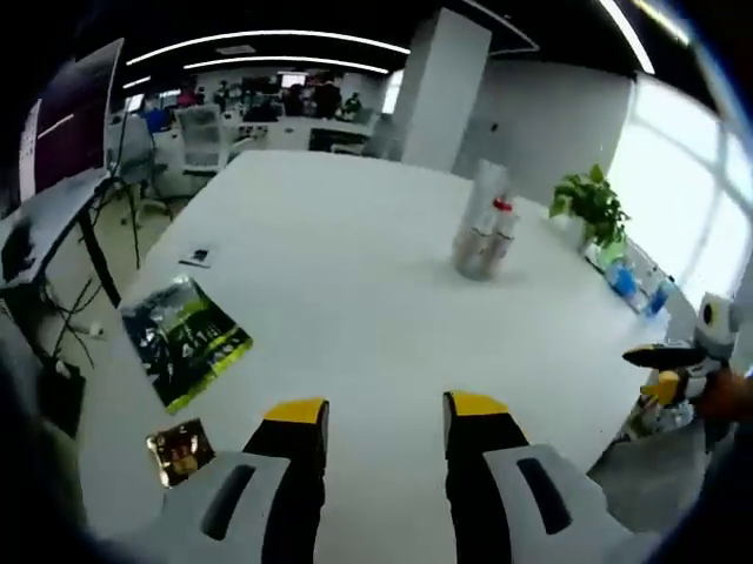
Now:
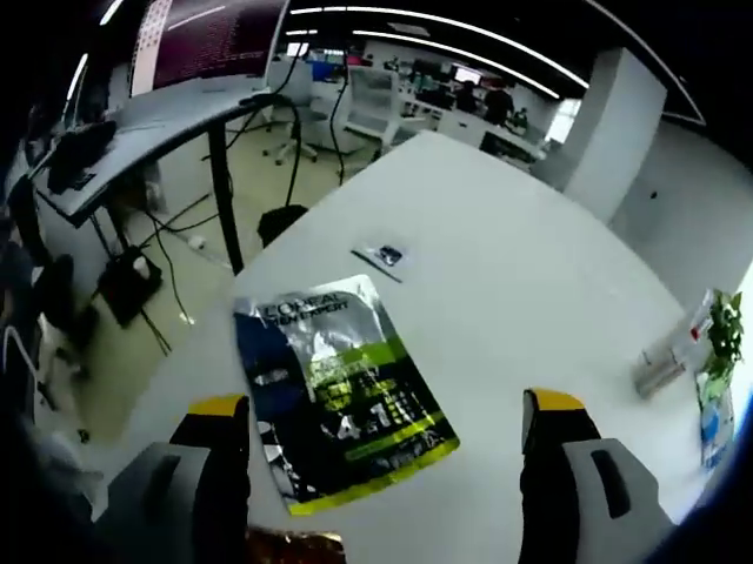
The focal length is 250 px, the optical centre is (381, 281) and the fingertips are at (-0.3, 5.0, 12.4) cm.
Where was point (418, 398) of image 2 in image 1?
[238, 339]
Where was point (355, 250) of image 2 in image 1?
[181, 260]
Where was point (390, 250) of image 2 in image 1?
[201, 251]
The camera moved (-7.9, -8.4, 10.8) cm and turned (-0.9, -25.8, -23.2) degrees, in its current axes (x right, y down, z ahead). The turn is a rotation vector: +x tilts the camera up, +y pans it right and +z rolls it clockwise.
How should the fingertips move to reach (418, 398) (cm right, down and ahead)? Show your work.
In image 1: (238, 339)
Lens distortion: too large to triangulate
Depth by eye ≈ 15.6 cm
Right of the camera ≈ 2.6 cm
Down from the camera ≈ 8.0 cm
Offset = (right, down, depth) - fingertips = (2.6, 8.0, 15.6) - (-0.3, 5.0, 12.4) = (2.9, 3.0, 3.2) cm
Between the fingers? no
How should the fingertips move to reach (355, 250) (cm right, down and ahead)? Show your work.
In image 1: (181, 260)
Lens distortion: too large to triangulate
Depth by eye ≈ 24.6 cm
Right of the camera = (x - centre x) * depth / focal length = (355 - 381) * 24.6 / 250 = -2.6 cm
Down from the camera = (y - centre y) * depth / focal length = (250 - 281) * 24.6 / 250 = -3.1 cm
Offset = (right, down, depth) - fingertips = (-2.6, -3.1, 24.6) - (-0.3, 5.0, 12.4) = (-2.3, -8.1, 12.2) cm
Between the fingers? no
